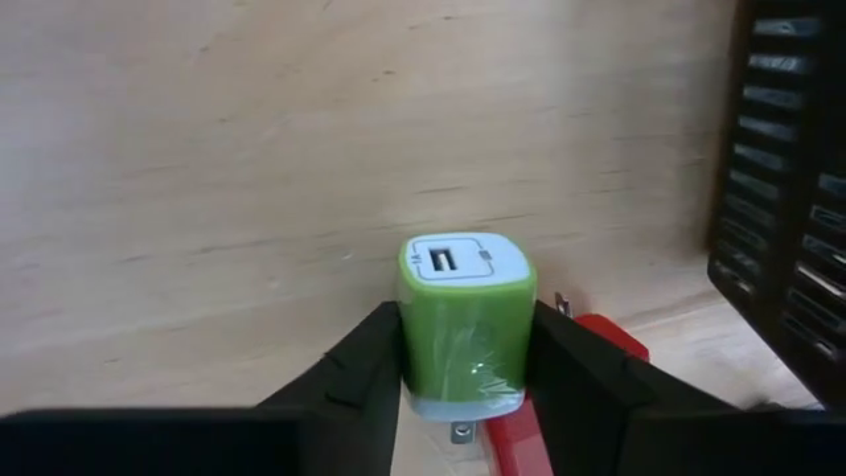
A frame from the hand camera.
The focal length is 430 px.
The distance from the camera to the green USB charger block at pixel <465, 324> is 0.083 metres.
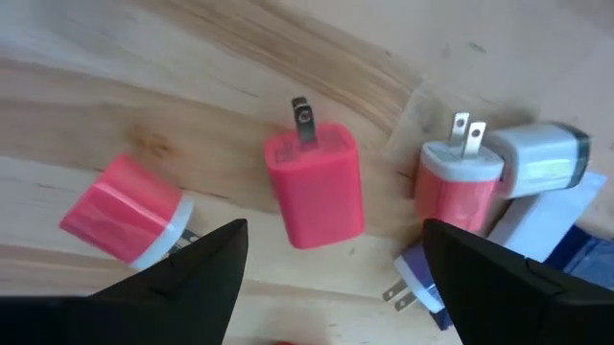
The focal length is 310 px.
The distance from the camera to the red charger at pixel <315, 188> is 0.109 metres.
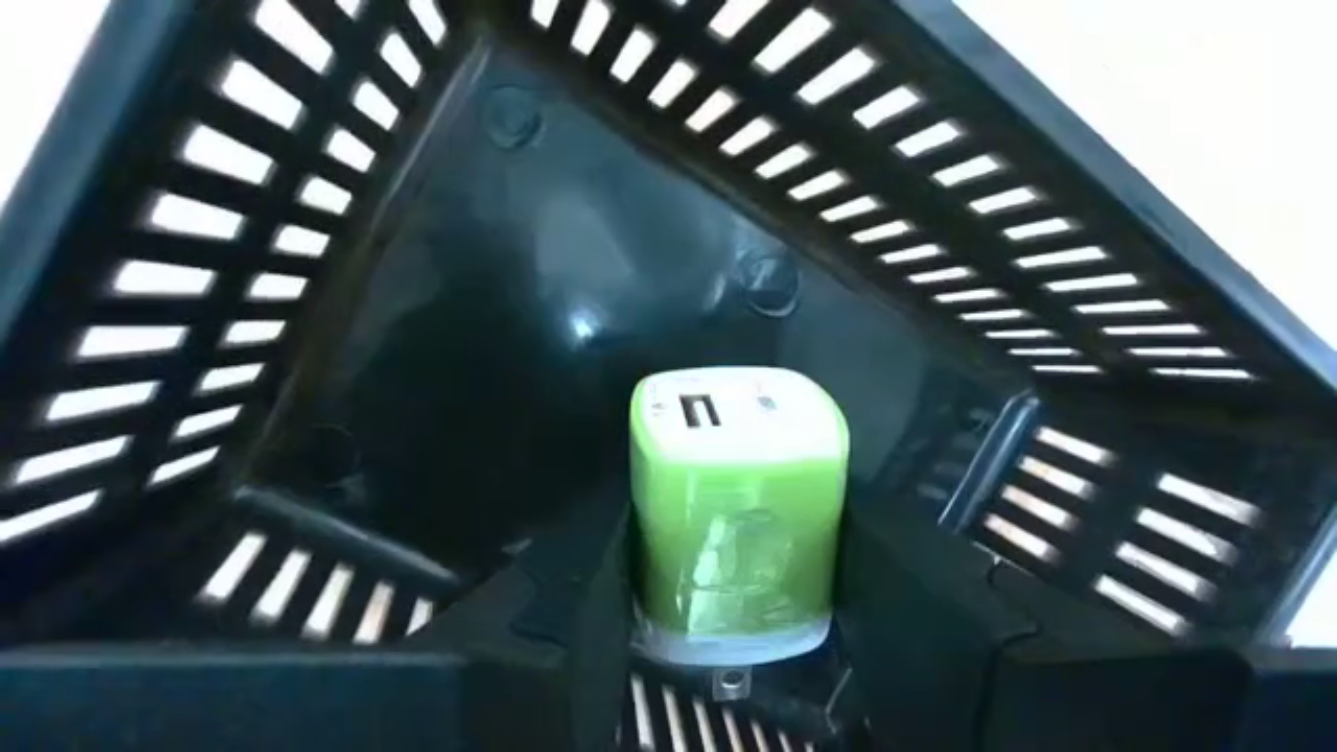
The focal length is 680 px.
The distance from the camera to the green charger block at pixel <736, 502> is 0.084 metres.
